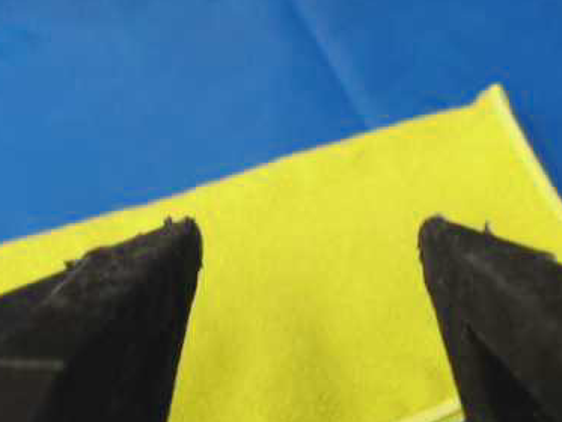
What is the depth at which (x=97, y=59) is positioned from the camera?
0.480 meters

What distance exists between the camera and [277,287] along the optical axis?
1.240 feet

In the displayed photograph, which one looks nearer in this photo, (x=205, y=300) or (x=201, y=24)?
(x=205, y=300)

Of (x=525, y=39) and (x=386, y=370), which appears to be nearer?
(x=386, y=370)

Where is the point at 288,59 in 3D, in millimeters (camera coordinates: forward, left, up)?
(469, -4, 73)

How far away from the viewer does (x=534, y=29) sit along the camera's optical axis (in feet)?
1.550

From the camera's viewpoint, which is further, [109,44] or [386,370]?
[109,44]

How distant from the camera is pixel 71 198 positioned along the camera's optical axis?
0.425 metres

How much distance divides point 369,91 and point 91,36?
0.145 m

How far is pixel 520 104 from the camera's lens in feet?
1.448

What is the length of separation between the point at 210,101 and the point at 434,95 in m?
0.104

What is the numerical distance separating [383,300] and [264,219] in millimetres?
61

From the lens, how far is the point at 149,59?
0.477 meters

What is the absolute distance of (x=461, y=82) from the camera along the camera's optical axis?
0.453 m

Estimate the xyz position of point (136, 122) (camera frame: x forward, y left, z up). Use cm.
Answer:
(45.0, 6.6, 4.1)

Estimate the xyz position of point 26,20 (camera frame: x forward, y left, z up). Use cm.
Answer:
(50.3, 13.1, 9.8)

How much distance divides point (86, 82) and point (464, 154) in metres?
0.184

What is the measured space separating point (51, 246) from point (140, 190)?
0.046 metres

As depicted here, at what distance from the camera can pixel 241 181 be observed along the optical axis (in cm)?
41.4

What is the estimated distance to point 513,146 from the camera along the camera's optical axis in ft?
1.359

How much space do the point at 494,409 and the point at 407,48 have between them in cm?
35.8
